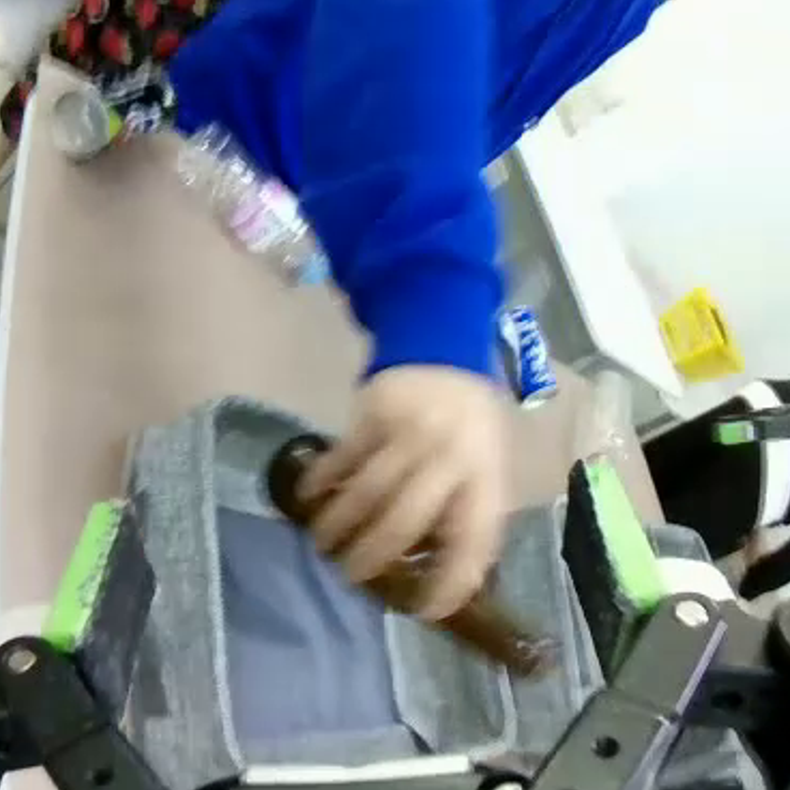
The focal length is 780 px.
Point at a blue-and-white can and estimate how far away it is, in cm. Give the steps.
Position in the image: (522, 342)
Edges: (512, 307), (538, 404)
Span in the image = √((538 − 512)² + (404 − 307)²) = 100 px
Real span ≈ 14.1 cm
Depth = focal length × real span / span in the image = 780 × 14.1 / 100 = 110.0 cm
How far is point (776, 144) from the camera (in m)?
2.362
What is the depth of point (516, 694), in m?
0.578
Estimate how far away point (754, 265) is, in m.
2.556
